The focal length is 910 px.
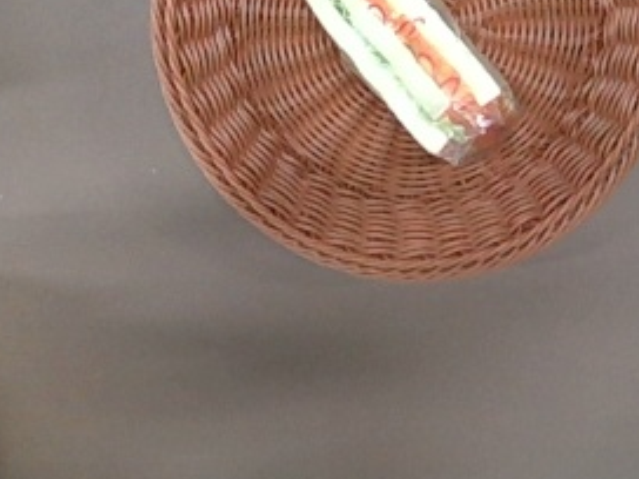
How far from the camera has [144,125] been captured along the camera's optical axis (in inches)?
23.21

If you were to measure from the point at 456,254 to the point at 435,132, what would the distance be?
12.0 cm

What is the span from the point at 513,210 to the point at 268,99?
164 mm

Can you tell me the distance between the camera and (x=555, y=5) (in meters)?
0.530

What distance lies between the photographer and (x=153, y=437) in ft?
2.154

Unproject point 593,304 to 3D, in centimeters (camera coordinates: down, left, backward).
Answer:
(4.3, -18.3, -59.6)

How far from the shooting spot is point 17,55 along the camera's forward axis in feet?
1.918

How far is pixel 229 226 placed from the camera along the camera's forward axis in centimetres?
60.4

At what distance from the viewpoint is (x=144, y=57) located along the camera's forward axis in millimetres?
577

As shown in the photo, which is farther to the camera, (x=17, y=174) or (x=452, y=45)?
(x=17, y=174)

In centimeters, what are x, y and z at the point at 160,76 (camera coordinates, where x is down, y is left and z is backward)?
(-9.1, 8.8, -52.6)

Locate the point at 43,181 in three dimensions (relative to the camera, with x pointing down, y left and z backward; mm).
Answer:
(-36, 177, -607)

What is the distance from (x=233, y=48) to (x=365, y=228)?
0.134 m

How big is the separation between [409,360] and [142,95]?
9.71 inches

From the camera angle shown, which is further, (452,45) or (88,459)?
(88,459)

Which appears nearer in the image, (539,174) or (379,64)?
(379,64)

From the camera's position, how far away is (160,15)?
1.695 feet

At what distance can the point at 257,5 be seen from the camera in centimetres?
54.9

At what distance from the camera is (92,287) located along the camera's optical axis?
62.6 centimetres

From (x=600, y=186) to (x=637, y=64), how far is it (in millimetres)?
71

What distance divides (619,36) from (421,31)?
13.5 cm

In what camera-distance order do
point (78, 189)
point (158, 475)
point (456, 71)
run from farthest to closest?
1. point (158, 475)
2. point (78, 189)
3. point (456, 71)

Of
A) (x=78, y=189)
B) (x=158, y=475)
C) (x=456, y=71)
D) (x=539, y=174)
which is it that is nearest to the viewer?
(x=456, y=71)
